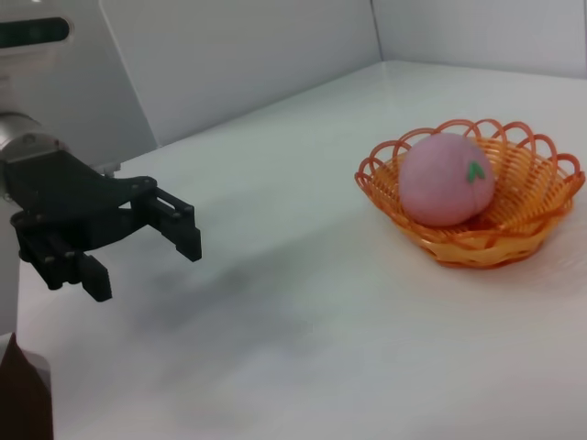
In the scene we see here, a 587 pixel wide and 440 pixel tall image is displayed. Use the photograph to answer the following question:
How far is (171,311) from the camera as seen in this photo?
1.295 ft

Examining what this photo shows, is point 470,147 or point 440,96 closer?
point 470,147

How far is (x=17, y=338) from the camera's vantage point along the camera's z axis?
1.379 feet

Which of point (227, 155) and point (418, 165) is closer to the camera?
point (418, 165)

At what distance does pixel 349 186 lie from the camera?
0.503m

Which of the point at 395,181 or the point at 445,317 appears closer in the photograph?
the point at 445,317

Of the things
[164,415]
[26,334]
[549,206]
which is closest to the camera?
[164,415]

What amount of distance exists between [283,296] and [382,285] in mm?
67

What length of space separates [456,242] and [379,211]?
4.88 inches

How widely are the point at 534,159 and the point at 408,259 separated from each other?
0.110m

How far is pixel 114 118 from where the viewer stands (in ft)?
2.905

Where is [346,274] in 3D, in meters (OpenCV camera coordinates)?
(0.032, 0.036, 0.375)

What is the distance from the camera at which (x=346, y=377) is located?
0.950 ft

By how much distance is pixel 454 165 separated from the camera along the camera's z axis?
0.350 meters

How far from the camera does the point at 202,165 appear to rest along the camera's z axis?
67.9 cm

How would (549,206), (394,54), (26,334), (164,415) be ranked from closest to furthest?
(164,415) → (549,206) → (26,334) → (394,54)

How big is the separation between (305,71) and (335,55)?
5.5cm

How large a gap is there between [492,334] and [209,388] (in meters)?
0.155

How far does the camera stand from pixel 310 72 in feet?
2.848

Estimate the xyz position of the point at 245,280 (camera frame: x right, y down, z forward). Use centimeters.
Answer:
(-3.9, 4.3, 40.4)

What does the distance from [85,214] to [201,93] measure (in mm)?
529

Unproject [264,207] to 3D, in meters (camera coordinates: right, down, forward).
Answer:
(-0.032, -0.013, 0.514)

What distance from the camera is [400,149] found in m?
0.516
